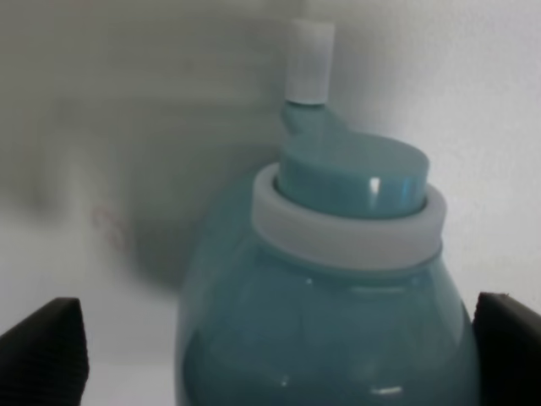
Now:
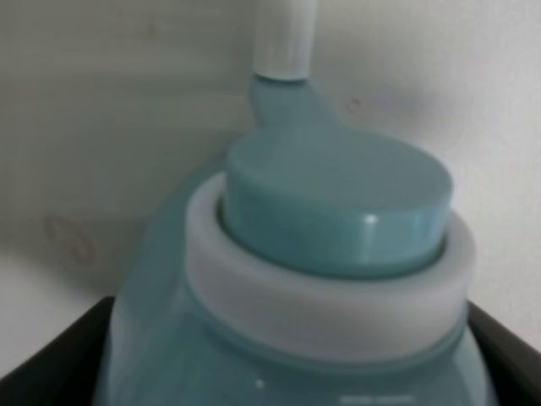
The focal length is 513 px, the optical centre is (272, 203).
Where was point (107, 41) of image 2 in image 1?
[154, 72]
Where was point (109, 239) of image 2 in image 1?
[142, 229]
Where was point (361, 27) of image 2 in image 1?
[346, 67]
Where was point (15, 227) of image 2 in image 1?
[68, 216]
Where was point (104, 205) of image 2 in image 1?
[140, 201]
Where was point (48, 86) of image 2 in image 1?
[106, 105]
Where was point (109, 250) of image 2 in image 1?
[141, 238]
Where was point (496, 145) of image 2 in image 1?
[451, 161]
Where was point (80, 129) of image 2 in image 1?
[127, 139]
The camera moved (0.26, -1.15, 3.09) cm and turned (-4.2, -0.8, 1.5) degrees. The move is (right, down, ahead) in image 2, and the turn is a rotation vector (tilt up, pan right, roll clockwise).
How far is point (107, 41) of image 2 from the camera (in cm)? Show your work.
Match in image 1: (154, 72)
Lens distortion: small
Without the rotation = (154, 72) rotated by (4.2, 0.8, -1.5) degrees = (155, 35)
Shift in x = 155 − 107 = 48 px
Pixels from centre = 155 − 272 = -117 px
Depth = (focal length × move right − pixels from centre × move ahead) / shift = (513 × 0.26 − (-117) × 3.09) / 48 = (133.38 − (-361.53)) / 48 = 494.91 / 48 = 10.3 cm
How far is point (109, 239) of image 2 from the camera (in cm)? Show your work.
Match in image 1: (142, 229)
Lens distortion: small
Without the rotation = (142, 229) rotated by (4.2, 0.8, -1.5) degrees = (150, 195)
Shift in y = 195 − 239 = -44 px
Pixels from centre = 195 − 203 = -8 px
Depth = (focal length × move down − pixels from centre × move ahead) / shift = (513 × (-1.15) − (-8) × 3.09) / (-44) = (-589.95 − (-24.72)) / (-44) = -565.23 / (-44) = 12.8 cm
